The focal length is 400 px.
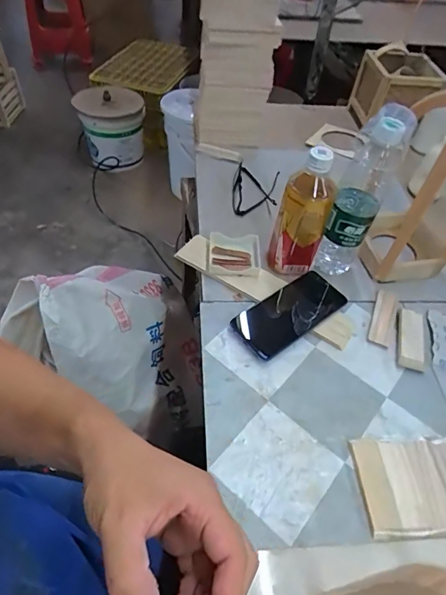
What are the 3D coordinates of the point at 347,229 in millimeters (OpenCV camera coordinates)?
(168, -91, 542)

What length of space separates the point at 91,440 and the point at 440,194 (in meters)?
0.78

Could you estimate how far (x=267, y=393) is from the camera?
1.581 feet

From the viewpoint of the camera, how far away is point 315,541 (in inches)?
15.38

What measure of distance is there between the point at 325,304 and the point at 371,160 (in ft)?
0.78

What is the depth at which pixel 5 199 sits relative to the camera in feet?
5.96

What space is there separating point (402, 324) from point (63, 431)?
1.488 ft

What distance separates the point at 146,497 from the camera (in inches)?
10.04

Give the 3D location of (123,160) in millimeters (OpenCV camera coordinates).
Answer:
(-459, -629, 1852)

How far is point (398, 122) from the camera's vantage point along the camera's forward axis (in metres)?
0.46

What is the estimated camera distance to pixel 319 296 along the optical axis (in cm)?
66.8

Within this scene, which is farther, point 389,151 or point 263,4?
point 263,4

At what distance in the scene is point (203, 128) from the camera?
828 millimetres

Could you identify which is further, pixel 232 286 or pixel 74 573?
pixel 232 286

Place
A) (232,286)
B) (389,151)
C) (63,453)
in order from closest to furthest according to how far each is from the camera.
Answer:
(63,453) → (389,151) → (232,286)

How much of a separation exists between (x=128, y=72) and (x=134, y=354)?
1763 millimetres

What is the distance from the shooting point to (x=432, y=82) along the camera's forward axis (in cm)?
81.5

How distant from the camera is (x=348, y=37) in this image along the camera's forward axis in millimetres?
1331

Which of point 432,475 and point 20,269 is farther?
point 20,269

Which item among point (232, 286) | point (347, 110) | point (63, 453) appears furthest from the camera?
point (347, 110)

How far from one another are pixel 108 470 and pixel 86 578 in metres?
0.26

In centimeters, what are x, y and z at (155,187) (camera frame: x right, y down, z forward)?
(-30.7, -49.8, 182.2)

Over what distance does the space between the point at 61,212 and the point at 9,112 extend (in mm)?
732
